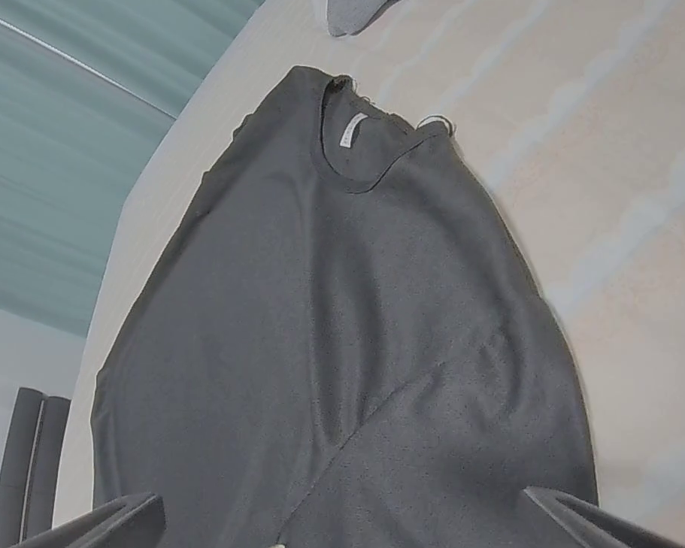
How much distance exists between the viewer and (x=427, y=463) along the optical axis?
14.9 cm

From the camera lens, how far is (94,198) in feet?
5.581

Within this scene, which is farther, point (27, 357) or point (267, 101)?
point (27, 357)

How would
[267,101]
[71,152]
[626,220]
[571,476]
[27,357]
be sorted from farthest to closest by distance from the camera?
[27,357] → [71,152] → [267,101] → [626,220] → [571,476]

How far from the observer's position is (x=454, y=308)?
174 millimetres

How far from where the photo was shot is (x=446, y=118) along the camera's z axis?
0.235 m

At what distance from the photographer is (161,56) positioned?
1366mm

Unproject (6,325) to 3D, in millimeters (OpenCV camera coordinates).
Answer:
(-2102, 281, 1938)

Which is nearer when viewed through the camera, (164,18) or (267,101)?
(267,101)

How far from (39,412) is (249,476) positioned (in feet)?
7.876

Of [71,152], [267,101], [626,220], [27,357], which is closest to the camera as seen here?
[626,220]

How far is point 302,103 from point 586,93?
295 mm

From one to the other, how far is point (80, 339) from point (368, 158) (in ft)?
9.128

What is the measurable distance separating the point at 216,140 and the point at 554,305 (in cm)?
63.4

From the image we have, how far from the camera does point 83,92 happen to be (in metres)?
1.366

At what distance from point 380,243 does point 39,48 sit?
70.58 inches

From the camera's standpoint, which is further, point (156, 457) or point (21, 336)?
point (21, 336)

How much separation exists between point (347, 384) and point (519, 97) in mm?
187

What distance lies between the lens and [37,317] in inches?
81.91

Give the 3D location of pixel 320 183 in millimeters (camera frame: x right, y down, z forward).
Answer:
(-17, -72, 310)

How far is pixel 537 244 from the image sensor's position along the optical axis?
0.527ft

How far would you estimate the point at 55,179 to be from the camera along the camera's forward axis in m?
1.573

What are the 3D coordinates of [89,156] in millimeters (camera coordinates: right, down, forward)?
(-1151, -555, 1558)
